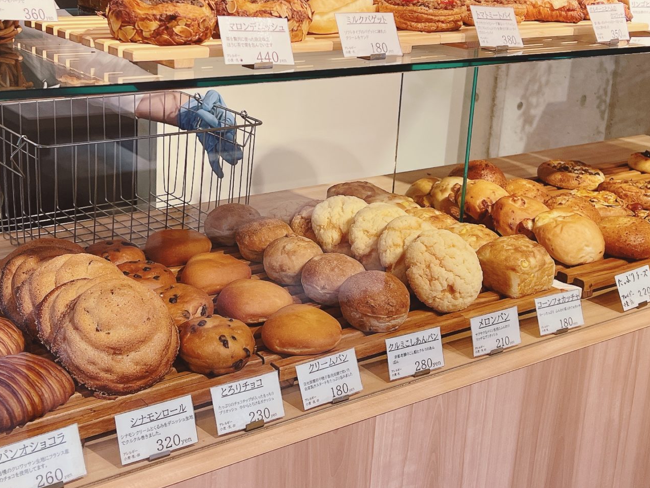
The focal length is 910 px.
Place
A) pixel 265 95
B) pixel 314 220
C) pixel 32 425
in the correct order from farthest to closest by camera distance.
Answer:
1. pixel 314 220
2. pixel 265 95
3. pixel 32 425

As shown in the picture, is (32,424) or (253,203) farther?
(253,203)

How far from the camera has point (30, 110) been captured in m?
1.08

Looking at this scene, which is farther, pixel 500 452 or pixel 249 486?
pixel 500 452

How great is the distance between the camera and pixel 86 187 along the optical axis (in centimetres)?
131

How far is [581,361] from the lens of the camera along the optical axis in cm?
151

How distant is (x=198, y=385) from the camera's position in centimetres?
115

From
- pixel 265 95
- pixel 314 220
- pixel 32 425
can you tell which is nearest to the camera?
pixel 32 425

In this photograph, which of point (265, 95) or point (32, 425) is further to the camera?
point (265, 95)

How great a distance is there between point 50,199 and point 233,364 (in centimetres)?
38

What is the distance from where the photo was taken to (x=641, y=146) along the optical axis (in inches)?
88.2

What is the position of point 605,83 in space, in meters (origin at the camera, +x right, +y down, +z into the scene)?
(0.60, -0.35, 1.97)

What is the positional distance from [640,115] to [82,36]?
58.5 inches

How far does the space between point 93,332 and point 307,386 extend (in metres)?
0.30

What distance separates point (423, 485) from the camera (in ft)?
4.49

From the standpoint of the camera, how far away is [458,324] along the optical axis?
140 cm

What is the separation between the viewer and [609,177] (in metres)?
2.05

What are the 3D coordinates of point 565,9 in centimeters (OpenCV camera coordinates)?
(45, -44, 169)

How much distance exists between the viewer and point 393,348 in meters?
1.31

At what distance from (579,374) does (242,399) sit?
2.04ft

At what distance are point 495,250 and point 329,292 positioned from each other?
341 mm

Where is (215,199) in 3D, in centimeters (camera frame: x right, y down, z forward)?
(-18, -7, 146)

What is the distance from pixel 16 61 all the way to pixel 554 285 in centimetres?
96
